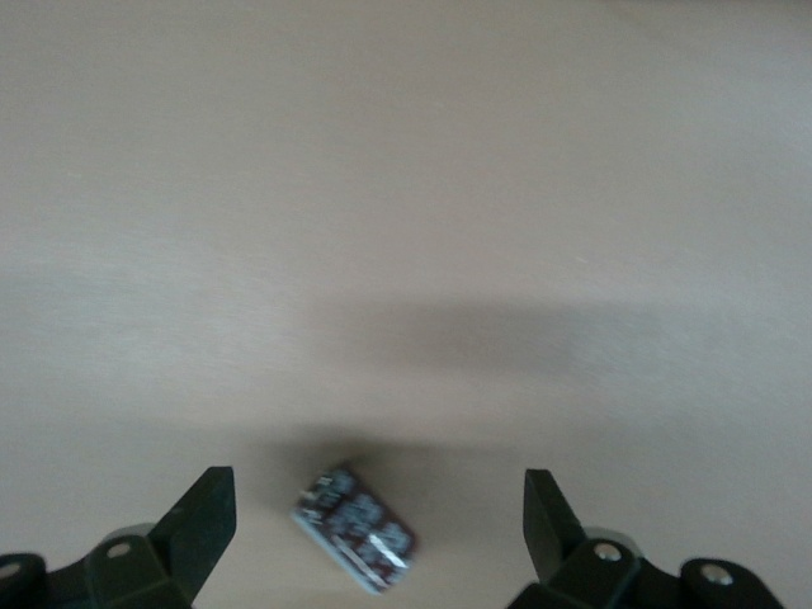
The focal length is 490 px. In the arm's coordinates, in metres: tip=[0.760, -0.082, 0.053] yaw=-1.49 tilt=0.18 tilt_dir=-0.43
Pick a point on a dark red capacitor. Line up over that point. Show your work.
Dark red capacitor: at (354, 530)
Going straight down, the gripper lands at: (376, 457)
Gap right in the image ≈ -0.009 m
Gap up in the image ≈ -0.022 m
Image right, in the arm's axes = (cos(yaw), sin(yaw)) = (cos(-1.49), sin(-1.49)) = (0.081, -0.997)
Image up, in the arm's axes = (-sin(yaw), cos(yaw)) = (0.997, 0.081)
Move = gap right × image right + gap up × image up = -0.009 × (0.081, -0.997) + (-0.022) × (0.997, 0.081) = (-0.023, 0.007) m
Target = tip + move = (0.760, -0.082) + (-0.023, 0.007) = (0.737, -0.075) m
Length of the move = √((-0.023)² + 0.007²) = 0.024 m
Lined up already (within 0.02 m)? 0.024 ≥ 0.02, so no
